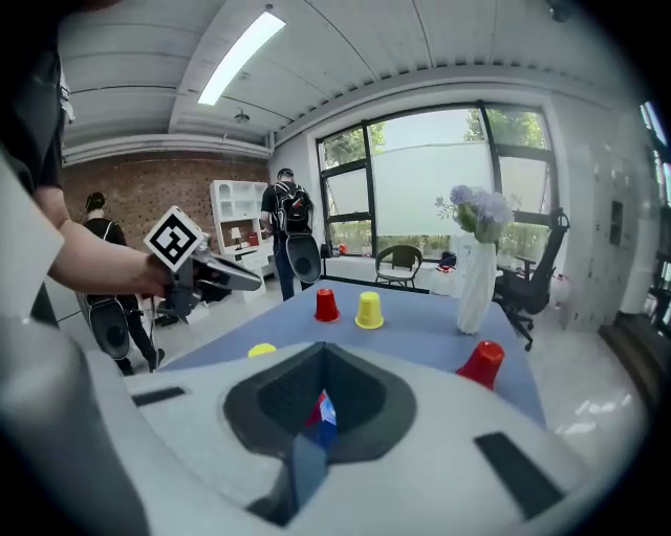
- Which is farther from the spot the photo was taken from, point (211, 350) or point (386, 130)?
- Point (386, 130)
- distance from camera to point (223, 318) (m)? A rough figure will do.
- 1.8 m
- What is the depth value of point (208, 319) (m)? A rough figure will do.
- 1.8 m
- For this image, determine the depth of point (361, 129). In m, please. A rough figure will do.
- 2.0 m
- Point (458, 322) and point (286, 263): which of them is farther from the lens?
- Point (286, 263)
